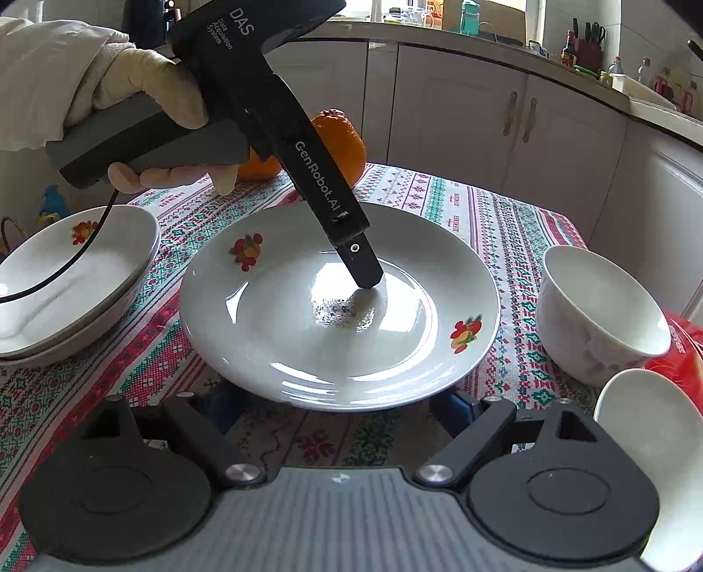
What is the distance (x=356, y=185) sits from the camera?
0.378 metres

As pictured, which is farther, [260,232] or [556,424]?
[260,232]

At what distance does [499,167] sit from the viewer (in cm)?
86.5

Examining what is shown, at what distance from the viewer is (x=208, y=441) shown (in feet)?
0.218

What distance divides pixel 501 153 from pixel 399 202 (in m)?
0.724

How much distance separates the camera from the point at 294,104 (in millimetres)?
122

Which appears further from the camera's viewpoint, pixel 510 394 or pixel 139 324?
pixel 139 324

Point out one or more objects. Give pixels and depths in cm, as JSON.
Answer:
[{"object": "white plate", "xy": [273, 335], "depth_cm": 16.7}]

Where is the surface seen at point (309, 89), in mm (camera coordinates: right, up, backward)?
(-96, 656, -860)

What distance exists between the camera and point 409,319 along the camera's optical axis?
177 mm

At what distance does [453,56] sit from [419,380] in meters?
0.951

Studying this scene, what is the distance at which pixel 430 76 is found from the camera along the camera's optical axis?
750mm

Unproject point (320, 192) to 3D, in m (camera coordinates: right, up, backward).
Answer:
(-0.009, 0.047, -0.135)

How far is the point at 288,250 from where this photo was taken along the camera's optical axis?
21.2cm

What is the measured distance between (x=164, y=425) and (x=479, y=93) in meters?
1.021

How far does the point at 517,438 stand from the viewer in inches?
3.09

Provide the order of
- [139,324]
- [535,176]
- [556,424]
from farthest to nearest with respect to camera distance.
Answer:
[535,176] → [139,324] → [556,424]

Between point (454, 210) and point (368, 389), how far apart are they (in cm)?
27.7
